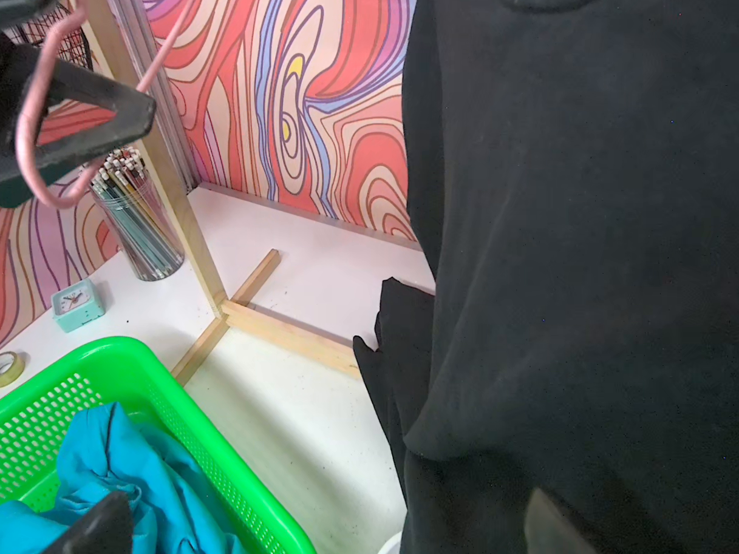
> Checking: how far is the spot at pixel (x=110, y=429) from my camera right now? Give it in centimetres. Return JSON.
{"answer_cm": 39}
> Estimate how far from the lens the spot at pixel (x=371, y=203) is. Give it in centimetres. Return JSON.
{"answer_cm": 71}
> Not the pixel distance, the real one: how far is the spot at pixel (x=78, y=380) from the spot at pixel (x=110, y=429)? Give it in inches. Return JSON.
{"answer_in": 3}
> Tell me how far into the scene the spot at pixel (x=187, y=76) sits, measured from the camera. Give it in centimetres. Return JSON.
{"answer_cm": 71}
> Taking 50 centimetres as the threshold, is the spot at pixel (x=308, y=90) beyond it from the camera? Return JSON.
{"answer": true}
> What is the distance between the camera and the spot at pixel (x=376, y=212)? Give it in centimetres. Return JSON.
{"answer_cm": 72}
